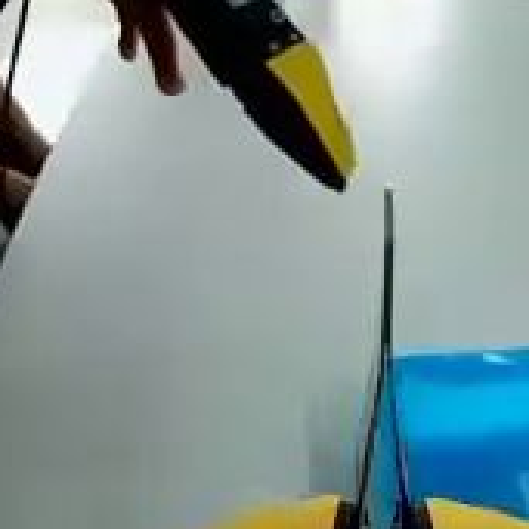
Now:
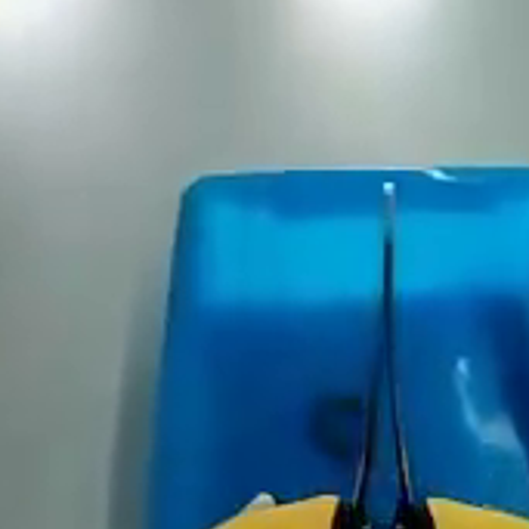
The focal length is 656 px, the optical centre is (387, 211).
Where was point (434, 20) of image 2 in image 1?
[498, 156]
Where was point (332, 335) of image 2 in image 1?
[465, 462]
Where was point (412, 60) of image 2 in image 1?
[486, 202]
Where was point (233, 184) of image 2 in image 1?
[410, 364]
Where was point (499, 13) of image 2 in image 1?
out of view
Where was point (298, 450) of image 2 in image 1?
out of view
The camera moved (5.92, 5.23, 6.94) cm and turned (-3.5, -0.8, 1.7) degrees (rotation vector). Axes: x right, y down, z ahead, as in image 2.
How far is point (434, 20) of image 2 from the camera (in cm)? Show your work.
Match in image 1: (498, 156)
Lens distortion: too large to triangulate
Estimated depth ≈ 42.4 cm
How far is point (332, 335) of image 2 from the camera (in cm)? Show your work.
Match in image 1: (465, 462)
Lens distortion: too large to triangulate
Estimated depth ≈ 21.0 cm
